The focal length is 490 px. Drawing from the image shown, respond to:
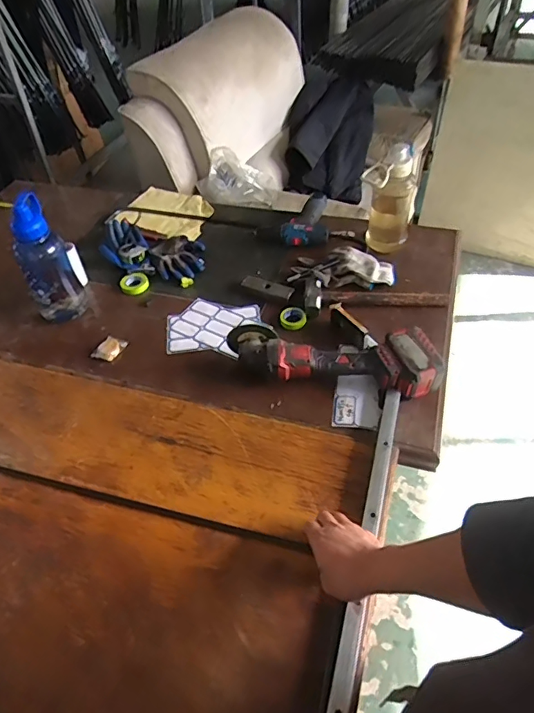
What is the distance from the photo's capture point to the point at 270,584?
0.710 m

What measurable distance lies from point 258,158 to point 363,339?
133.2 cm

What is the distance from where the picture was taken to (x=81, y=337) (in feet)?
3.555

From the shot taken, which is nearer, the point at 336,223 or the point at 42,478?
the point at 42,478

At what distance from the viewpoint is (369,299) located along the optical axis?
1083 mm

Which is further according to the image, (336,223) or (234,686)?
(336,223)

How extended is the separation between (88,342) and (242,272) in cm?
40.0

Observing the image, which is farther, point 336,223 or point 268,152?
point 268,152

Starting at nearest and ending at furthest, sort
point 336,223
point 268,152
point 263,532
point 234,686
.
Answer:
point 234,686 < point 263,532 < point 336,223 < point 268,152

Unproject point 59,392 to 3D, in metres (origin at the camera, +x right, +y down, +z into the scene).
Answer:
(-0.417, 0.072, 0.988)

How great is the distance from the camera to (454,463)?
62.80 inches

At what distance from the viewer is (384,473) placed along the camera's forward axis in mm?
802

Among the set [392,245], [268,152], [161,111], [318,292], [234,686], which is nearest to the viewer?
[234,686]

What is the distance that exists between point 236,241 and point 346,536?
0.844 metres

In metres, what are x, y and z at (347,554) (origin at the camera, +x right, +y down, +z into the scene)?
(0.103, 0.252, 0.622)

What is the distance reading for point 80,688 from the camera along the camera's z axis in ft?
2.106

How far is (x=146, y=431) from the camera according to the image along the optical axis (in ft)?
2.983

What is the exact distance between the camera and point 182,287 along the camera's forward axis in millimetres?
1207

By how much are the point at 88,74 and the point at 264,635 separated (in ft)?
8.526

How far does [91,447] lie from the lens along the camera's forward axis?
0.895m

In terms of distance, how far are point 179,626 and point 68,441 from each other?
399 millimetres

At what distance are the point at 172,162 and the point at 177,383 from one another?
1.137 metres

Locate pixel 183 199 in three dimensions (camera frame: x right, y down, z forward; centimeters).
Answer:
(-24.9, -46.7, 146.8)
